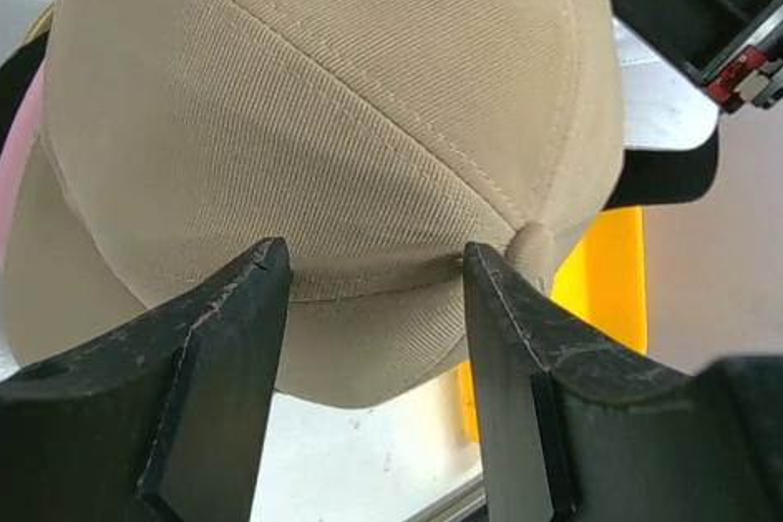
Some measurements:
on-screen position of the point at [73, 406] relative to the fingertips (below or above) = below
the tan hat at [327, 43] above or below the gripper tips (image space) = above
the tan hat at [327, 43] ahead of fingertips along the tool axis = 1.4 in
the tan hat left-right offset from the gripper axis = 0.4 in to the left
